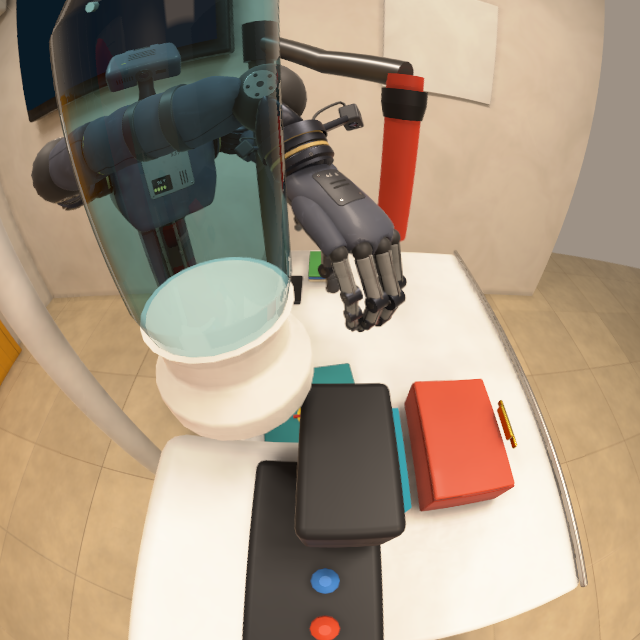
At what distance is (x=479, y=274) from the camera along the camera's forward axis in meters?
1.934

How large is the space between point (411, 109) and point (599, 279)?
3523 millimetres

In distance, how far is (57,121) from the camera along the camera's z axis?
1.106 metres

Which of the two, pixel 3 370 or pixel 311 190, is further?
pixel 3 370

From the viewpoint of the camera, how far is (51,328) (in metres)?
0.507

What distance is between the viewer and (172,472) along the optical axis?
26.3 centimetres

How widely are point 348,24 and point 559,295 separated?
8.259ft

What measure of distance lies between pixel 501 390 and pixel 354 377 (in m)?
0.321

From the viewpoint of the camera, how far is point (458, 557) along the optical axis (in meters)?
0.333

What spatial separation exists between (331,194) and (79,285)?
2.710 m

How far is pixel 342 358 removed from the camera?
63.4cm

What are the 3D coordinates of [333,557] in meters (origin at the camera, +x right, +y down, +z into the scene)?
(0.012, 0.203, 0.206)

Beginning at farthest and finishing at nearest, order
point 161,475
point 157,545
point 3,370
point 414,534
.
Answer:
point 3,370
point 414,534
point 161,475
point 157,545

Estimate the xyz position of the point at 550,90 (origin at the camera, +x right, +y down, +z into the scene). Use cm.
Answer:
(129.8, -129.3, 101.4)

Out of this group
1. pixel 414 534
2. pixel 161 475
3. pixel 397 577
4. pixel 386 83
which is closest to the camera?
pixel 161 475

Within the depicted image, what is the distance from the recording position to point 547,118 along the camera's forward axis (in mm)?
1137

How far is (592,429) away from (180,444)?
1993mm

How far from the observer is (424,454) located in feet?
1.346

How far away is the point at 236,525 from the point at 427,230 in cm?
182.3

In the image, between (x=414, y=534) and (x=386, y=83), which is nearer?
(x=386, y=83)

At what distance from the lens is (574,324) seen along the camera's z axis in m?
1.801

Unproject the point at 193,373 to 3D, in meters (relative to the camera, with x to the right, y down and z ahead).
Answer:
(-0.071, 0.030, 0.159)

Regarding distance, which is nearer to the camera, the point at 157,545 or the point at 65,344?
the point at 157,545
